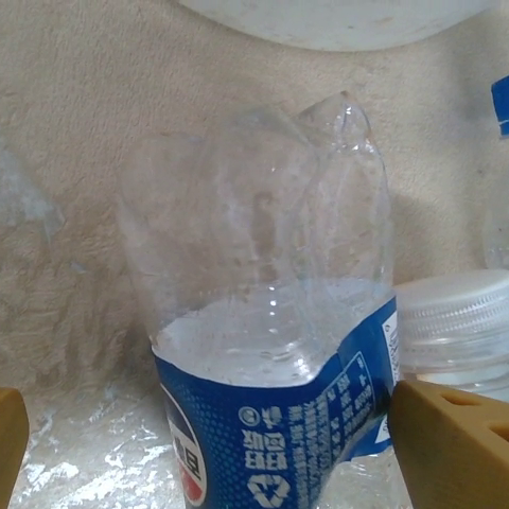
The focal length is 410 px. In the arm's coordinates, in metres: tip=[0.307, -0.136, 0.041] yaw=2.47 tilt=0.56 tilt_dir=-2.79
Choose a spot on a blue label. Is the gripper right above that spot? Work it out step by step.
Blue label: at (274, 435)
Spot straight below the gripper: (203, 402)
Error right in the picture ≈ 0.006 m
Error up in the picture ≈ 0.001 m
Picture right, in the arm's axes = (cos(yaw), sin(yaw)) = (cos(2.47), sin(2.47)) = (-0.783, 0.622)
Picture up, in the arm's axes = (-sin(yaw), cos(yaw)) = (-0.622, -0.783)
Move = error right × picture right + error up × picture up = 0.006 × (-0.783, 0.622) + 0.001 × (-0.622, -0.783) = (-0.005, 0.003) m
Goal = tip + move = (0.307, -0.136) + (-0.005, 0.003) = (0.302, -0.133) m
Distance to move = √((-0.005)² + 0.003²) = 0.006 m
Lined up (within 0.02 m)? 0.006 < 0.02, so yes
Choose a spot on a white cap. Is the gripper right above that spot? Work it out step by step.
White cap: at (466, 323)
Spot straight below the gripper: (203, 402)
Error right in the picture ≈ 0.069 m
Error up in the picture ≈ 0.016 m
Picture right, in the arm's axes = (cos(yaw), sin(yaw)) = (cos(2.47), sin(2.47)) = (-0.783, 0.622)
Picture up, in the arm's axes = (-sin(yaw), cos(yaw)) = (-0.622, -0.783)
Move = error right × picture right + error up × picture up = 0.069 × (-0.783, 0.622) + 0.016 × (-0.622, -0.783) = (-0.064, 0.030) m
Goal = tip + move = (0.307, -0.136) + (-0.064, 0.030) = (0.243, -0.106) m
Distance to move = √((-0.064)² + 0.030²) = 0.071 m
Lined up (within 0.02 m)? 0.071 ≥ 0.02, so no
